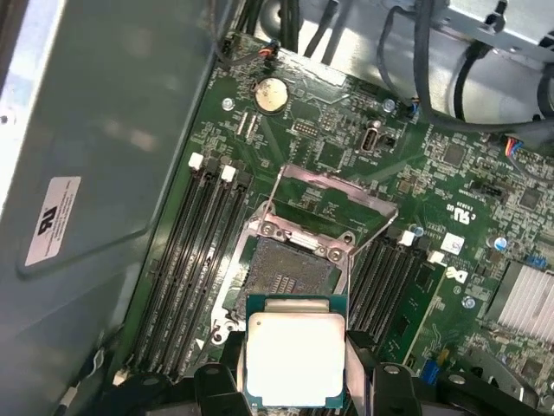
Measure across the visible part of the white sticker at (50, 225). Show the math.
Real size: about 3.0 cm
Edge pixels: (40, 261), (66, 177)
Apparent size = sqrt((66 - 40)^2 + (261 - 177)^2) = 88 px
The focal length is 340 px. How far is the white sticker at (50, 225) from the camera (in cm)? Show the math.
Distance = focal length * real size / apparent size = 340 * 3.0 / 88 = 11.6 cm
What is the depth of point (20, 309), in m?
0.114
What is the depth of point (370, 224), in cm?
22.5
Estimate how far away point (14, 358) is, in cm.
12.3
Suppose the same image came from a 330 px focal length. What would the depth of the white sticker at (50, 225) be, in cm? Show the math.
Distance = focal length * real size / apparent size = 330 * 3.0 / 88 = 11.2 cm
